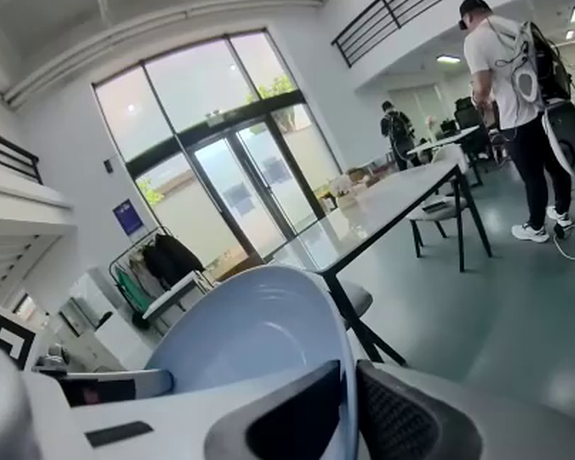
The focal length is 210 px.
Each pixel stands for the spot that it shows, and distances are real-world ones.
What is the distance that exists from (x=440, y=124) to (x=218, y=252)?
741.9cm

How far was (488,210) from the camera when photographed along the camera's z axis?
4.845 feet

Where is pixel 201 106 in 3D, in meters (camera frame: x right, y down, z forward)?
(-1.578, -2.147, 3.655)

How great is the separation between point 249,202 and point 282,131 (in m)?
1.572

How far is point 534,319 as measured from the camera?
523 millimetres

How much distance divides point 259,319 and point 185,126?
13.845 ft

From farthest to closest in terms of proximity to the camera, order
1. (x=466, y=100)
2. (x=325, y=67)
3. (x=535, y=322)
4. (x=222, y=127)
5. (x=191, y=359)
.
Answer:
(x=325, y=67)
(x=222, y=127)
(x=466, y=100)
(x=535, y=322)
(x=191, y=359)

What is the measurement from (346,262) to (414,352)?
68.8 cm

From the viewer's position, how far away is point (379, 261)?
184.5cm

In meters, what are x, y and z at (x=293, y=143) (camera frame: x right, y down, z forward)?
(0.076, -1.738, 4.297)

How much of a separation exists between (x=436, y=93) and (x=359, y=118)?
4.320 m

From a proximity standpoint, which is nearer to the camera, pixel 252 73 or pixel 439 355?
pixel 439 355

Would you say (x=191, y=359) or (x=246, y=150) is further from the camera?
(x=246, y=150)

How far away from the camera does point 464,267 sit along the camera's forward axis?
1120mm

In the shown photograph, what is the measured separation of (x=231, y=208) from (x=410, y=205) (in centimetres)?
341.2

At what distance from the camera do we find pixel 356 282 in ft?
5.732

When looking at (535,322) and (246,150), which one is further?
(246,150)

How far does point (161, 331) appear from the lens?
8.981 feet

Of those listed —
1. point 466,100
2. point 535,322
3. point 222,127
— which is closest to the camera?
point 535,322

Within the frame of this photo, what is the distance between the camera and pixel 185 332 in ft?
0.645

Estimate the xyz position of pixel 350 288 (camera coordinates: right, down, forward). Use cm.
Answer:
(28.9, 27.4, 95.2)

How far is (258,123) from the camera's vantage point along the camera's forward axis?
13.296ft

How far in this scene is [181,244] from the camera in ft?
9.807
